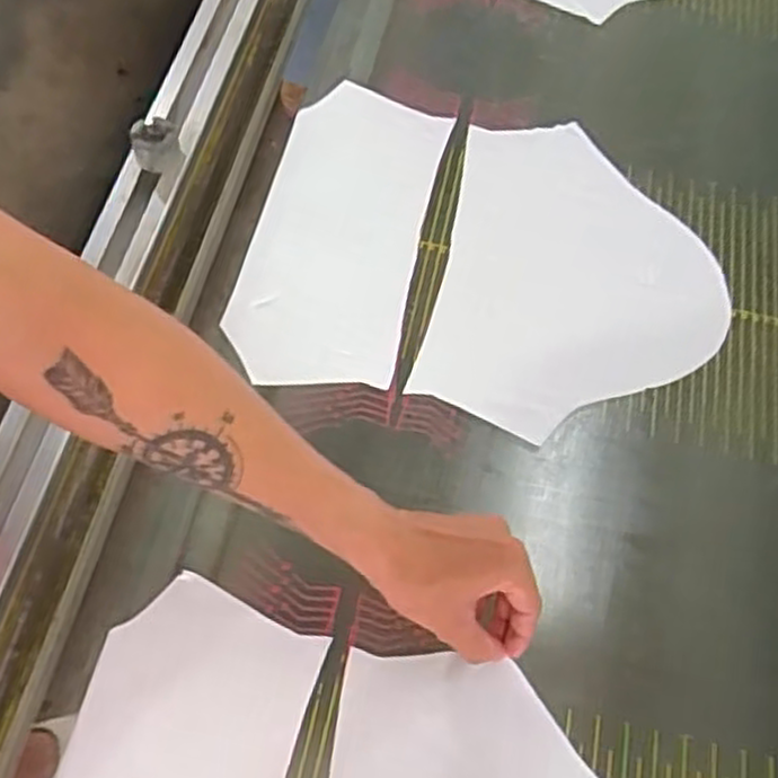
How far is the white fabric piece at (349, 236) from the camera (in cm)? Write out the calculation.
Edge pixels: (348, 80), (272, 386)
Real span ≈ 28.2 cm
Span in pixels = √((348 - 272)² + (386 - 80)²) = 315 px
Focal length ≈ 820 px
Distance from the camera = focal length · real span / span in pixels = 820 · 28.2 / 315 = 73.4 cm
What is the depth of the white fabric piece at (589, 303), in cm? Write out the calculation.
Edge pixels: (432, 319), (732, 319)
Real span ≈ 26.0 cm
Span in pixels = 732 - 432 = 300 px
Distance from the camera = focal length · real span / span in pixels = 820 · 26.0 / 300 = 71.1 cm
